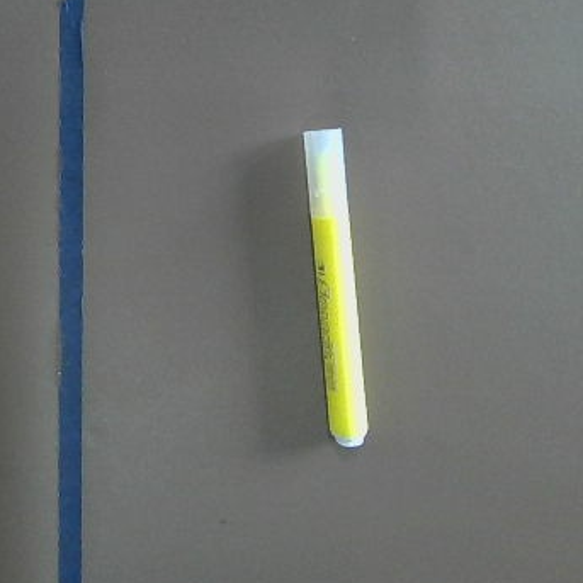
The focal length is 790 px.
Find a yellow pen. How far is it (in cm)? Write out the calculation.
Pixel: (339, 293)
Opposite edges: (322, 129), (350, 447)
Span in the image = √((350 - 322)² + (447 - 129)²) = 319 px
Real span ≈ 13.4 cm
Depth = focal length × real span / span in the image = 790 × 13.4 / 319 = 33.2 cm
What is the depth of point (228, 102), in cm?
32.7
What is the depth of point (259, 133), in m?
0.328
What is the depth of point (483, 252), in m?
0.335
